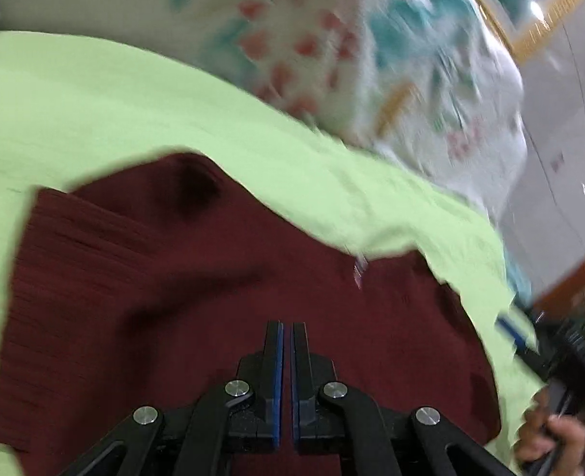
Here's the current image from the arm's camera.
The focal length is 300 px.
distance from camera to the lime-green bed sheet @ <52, 111>? A rough figure will do. -> 18 centimetres.
At which pixel can you see the maroon garment, and how far away, in cm? -> <197, 276>, 18 centimetres
